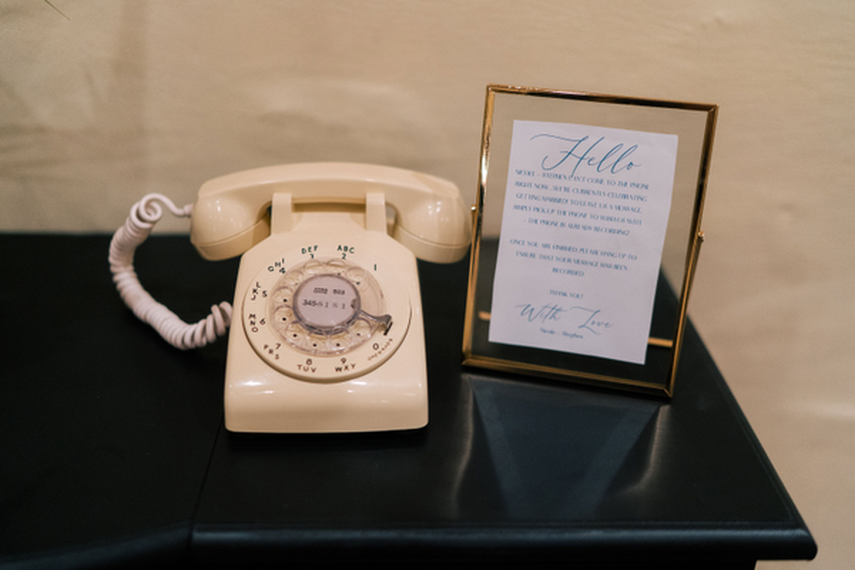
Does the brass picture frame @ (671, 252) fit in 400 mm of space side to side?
Yes
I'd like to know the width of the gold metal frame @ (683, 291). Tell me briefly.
The gold metal frame @ (683, 291): about 178 mm.
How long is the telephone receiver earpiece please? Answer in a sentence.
It's 224 mm long.
